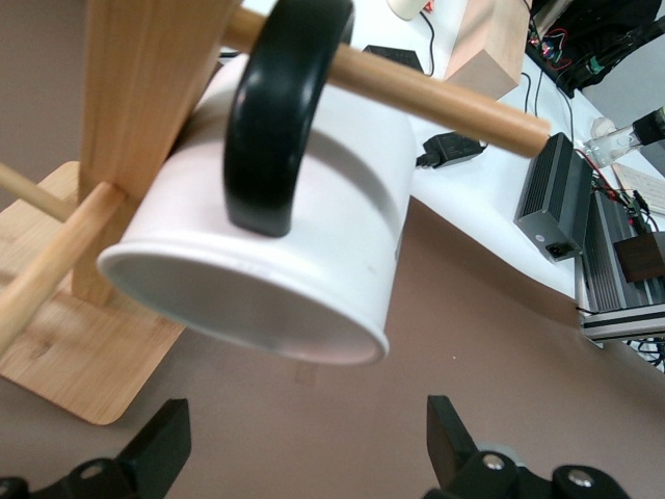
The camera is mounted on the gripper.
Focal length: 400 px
Question: How big a vertical shift, in the gripper's own frame, aims the gripper at the white cup at 303,295, in cm? Format: JSON Positive means up.
Answer: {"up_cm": 5.8}

